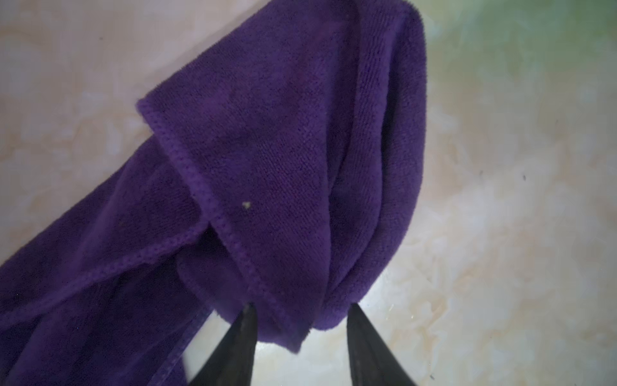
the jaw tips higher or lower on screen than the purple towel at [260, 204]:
lower
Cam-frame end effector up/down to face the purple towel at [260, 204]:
up
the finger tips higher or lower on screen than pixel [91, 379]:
higher
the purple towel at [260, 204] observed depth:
0.090 metres
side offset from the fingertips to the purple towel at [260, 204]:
0.016 metres left
